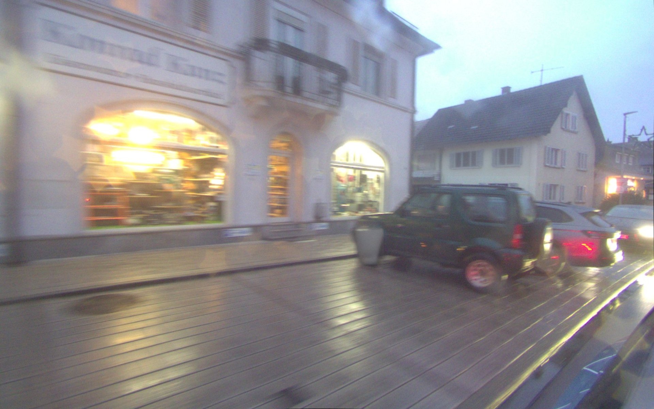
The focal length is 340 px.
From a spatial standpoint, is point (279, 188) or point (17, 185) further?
point (279, 188)

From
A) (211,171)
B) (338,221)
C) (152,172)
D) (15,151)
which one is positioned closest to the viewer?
(15,151)

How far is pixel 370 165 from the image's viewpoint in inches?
486

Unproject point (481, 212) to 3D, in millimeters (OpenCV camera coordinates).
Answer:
(3101, 231, 6615)

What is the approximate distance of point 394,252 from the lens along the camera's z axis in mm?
6654

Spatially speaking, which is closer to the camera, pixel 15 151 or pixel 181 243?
pixel 15 151

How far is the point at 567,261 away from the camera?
6.79 m

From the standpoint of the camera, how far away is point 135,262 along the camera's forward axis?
5964 mm

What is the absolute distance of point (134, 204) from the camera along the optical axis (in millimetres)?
7756

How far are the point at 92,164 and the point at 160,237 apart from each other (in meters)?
2.08

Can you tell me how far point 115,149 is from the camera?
7059 millimetres

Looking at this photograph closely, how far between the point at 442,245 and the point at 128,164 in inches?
277

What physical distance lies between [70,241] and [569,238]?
374 inches

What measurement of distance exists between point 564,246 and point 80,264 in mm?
9243

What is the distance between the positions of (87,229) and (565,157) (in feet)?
93.1

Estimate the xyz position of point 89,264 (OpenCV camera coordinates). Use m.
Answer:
(-4.32, 1.14, 6.28)

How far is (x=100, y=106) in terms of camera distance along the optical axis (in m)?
6.42

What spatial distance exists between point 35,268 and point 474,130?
28.4 meters

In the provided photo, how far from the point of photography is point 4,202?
18.4ft

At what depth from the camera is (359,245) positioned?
7.12 meters

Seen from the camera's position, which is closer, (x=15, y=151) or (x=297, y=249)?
(x=15, y=151)

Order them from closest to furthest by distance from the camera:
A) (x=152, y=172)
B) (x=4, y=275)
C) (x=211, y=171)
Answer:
(x=4, y=275) < (x=152, y=172) < (x=211, y=171)

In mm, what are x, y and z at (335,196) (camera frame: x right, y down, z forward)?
(477, -159, 12281)
